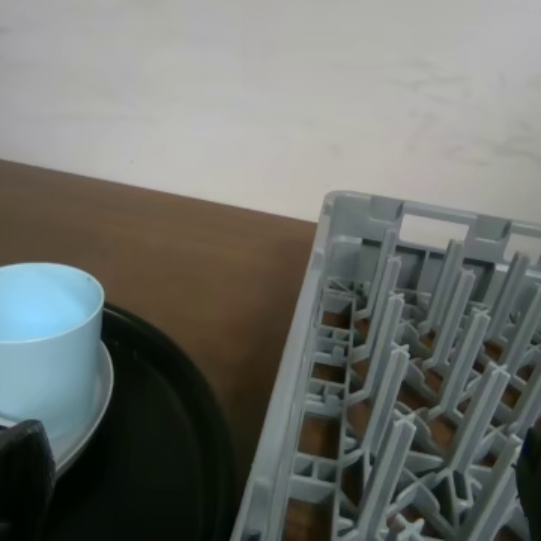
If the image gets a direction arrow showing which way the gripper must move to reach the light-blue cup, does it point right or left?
Left.

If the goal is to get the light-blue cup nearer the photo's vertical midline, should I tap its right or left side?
Left.

